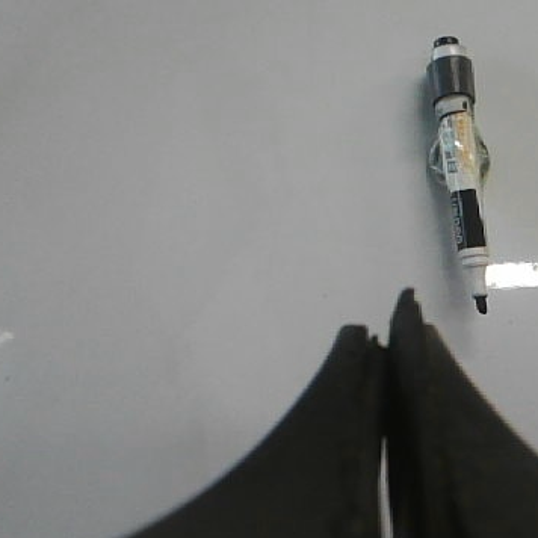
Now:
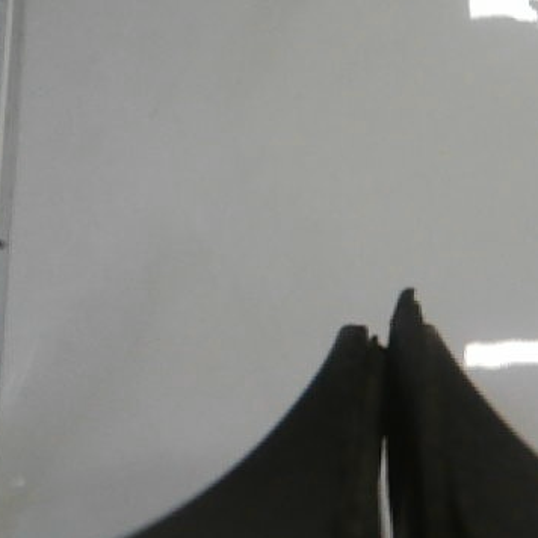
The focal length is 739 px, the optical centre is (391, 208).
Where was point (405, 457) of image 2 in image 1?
on the gripper
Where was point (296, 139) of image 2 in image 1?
out of view
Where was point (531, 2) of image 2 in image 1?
out of view
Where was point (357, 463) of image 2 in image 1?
on the gripper
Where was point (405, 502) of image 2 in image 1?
on the gripper
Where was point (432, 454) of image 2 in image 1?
on the gripper
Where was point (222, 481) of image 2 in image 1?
on the gripper
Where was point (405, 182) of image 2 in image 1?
out of view
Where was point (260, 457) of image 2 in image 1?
on the gripper
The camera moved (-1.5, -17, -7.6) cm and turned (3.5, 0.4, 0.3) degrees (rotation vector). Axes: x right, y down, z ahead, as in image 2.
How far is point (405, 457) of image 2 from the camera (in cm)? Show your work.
Same point in image 1: it moves with the camera, so can't triangulate
Estimated depth ≈ 9.9 cm
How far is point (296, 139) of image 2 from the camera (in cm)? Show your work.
Same point in image 1: out of view, so can't triangulate
Estimated depth ≈ 49.6 cm
